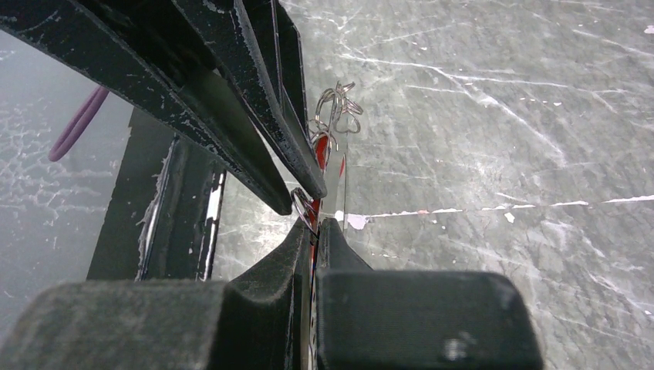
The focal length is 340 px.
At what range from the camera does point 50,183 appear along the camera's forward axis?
14.15 inches

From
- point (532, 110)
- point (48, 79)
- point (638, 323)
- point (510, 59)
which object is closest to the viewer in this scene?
point (638, 323)

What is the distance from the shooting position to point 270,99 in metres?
0.11

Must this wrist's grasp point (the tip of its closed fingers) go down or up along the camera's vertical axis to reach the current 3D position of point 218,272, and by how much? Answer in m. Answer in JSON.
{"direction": "down", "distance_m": 0.059}

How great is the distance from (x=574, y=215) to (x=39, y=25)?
0.33 m

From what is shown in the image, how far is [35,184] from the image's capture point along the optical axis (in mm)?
363

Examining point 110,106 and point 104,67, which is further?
point 110,106

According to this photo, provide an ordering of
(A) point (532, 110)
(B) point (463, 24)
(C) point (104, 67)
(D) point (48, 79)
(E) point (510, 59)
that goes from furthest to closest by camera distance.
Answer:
(D) point (48, 79)
(B) point (463, 24)
(E) point (510, 59)
(A) point (532, 110)
(C) point (104, 67)

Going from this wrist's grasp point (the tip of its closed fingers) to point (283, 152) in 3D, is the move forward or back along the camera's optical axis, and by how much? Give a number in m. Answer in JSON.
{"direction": "back", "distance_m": 0.028}

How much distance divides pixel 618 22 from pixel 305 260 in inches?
17.16

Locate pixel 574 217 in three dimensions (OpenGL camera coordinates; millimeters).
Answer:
(194, -27, -265)

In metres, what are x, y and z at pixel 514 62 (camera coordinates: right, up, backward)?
(0.187, 0.125, -0.342)

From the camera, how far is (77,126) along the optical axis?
392mm

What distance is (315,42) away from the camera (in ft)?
1.31

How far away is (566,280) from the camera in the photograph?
0.25 meters

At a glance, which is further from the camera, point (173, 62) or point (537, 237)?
point (537, 237)

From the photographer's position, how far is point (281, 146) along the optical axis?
0.391 feet

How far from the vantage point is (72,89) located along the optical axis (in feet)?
1.39

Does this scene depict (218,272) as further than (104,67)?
Yes

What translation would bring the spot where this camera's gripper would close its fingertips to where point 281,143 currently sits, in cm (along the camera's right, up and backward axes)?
(-1.3, 3.3, 3.0)

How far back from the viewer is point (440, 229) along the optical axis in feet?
0.91

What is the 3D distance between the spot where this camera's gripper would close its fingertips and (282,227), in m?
0.16

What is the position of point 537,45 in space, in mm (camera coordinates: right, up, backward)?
(214, 144, -347)

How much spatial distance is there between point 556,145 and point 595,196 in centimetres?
5.4

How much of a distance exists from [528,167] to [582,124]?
69 mm

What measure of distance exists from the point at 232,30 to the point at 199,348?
0.09m
